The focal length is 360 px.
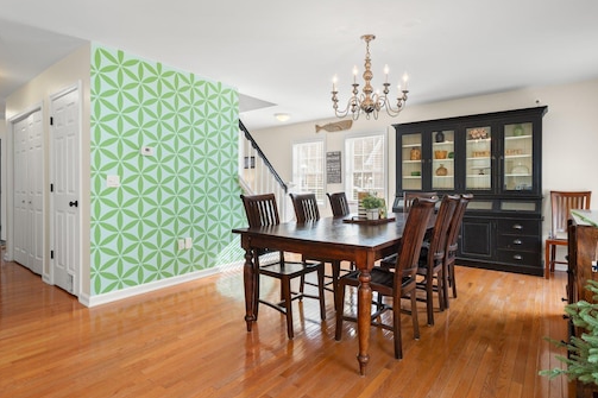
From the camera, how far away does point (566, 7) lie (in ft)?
8.79

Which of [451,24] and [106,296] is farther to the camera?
[106,296]

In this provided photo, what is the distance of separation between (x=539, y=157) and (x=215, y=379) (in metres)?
4.53

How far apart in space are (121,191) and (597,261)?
376cm

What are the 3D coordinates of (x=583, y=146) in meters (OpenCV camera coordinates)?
(3.56, -0.66, 4.55)

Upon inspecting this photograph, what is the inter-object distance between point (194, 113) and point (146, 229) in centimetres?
146

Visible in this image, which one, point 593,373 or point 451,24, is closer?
point 593,373

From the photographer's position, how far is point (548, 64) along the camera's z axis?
3938 millimetres

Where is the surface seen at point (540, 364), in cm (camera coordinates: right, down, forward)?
(151, 104, 230)

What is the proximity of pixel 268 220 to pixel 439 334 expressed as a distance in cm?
168

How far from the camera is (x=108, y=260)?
352cm

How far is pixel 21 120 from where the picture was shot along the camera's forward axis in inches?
187

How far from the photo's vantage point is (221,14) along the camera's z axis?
2788 mm

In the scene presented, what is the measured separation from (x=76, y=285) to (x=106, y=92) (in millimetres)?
1920

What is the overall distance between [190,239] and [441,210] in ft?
9.19

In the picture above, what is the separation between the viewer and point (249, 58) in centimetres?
374

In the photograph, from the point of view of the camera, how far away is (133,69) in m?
3.65

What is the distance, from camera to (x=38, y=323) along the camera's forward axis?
116 inches

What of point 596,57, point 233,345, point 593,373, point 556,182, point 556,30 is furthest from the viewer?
point 556,182

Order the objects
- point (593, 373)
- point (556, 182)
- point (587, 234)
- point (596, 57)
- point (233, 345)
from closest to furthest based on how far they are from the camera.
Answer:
point (593, 373) → point (587, 234) → point (233, 345) → point (596, 57) → point (556, 182)

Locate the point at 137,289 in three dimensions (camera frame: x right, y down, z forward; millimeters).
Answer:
(-1665, 928, 3728)

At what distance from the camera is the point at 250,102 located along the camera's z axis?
5.79 meters

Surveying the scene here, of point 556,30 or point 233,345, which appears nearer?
point 233,345
